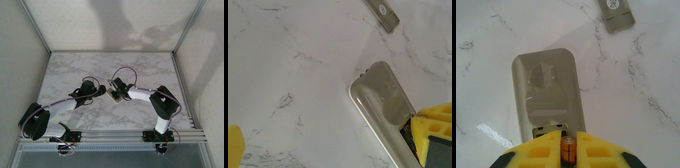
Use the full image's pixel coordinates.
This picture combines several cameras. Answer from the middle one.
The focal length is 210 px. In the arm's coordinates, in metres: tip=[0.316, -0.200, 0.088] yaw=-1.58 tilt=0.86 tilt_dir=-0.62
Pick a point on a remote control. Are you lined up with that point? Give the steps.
Remote control: at (382, 106)
Where the gripper would land if lowered vertically: (292, 124)
Gap right in the picture ≈ 0.071 m
Gap up in the picture ≈ 0.015 m
Picture right, in the arm's axes = (cos(yaw), sin(yaw)) = (cos(-1.58), sin(-1.58)) = (-0.009, -1.000)
Picture up, in the arm's axes = (-sin(yaw), cos(yaw)) = (1.000, -0.009)
Move = gap right × picture right + gap up × picture up = 0.071 × (-0.009, -1.000) + 0.015 × (1.000, -0.009) = (0.014, -0.071) m
Goal = tip + move = (0.316, -0.200) + (0.014, -0.071) = (0.330, -0.271) m
Length of the move = √(0.014² + (-0.071)²) = 0.072 m
Lined up (within 0.02 m)? 0.072 ≥ 0.02, so no
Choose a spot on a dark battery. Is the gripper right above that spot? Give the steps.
Dark battery: at (410, 136)
Where the gripper would land if lowered vertically: (292, 124)
Gap right in the picture ≈ 0.105 m
Gap up in the picture ≈ -0.013 m
Picture right, in the arm's axes = (cos(yaw), sin(yaw)) = (cos(-1.58), sin(-1.58)) = (-0.009, -1.000)
Picture up, in the arm's axes = (-sin(yaw), cos(yaw)) = (1.000, -0.009)
Move = gap right × picture right + gap up × picture up = 0.105 × (-0.009, -1.000) + (-0.013) × (1.000, -0.009) = (-0.014, -0.105) m
Goal = tip + move = (0.316, -0.200) + (-0.014, -0.105) = (0.302, -0.305) m
Length of the move = √((-0.014)² + (-0.105)²) = 0.106 m
Lined up (within 0.02 m)? 0.106 ≥ 0.02, so no
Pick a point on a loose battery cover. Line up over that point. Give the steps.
Loose battery cover: at (378, 4)
Where the gripper would land if lowered vertically: (292, 124)
Gap right in the picture ≈ 0.083 m
Gap up in the picture ≈ 0.120 m
Picture right, in the arm's axes = (cos(yaw), sin(yaw)) = (cos(-1.58), sin(-1.58)) = (-0.009, -1.000)
Picture up, in the arm's axes = (-sin(yaw), cos(yaw)) = (1.000, -0.009)
Move = gap right × picture right + gap up × picture up = 0.083 × (-0.009, -1.000) + 0.120 × (1.000, -0.009) = (0.119, -0.084) m
Goal = tip + move = (0.316, -0.200) + (0.119, -0.084) = (0.435, -0.284) m
Length of the move = √(0.119² + (-0.084)²) = 0.146 m
Already lined up (within 0.02 m)? 0.146 ≥ 0.02, so no
